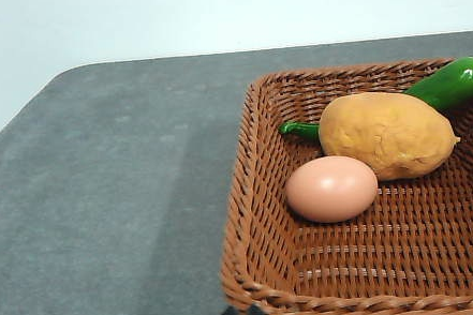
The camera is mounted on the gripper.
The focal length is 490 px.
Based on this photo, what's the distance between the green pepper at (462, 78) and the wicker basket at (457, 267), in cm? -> 15.8 cm
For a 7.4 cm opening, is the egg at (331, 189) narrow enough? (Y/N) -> Y
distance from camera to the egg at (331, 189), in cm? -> 30.3 cm
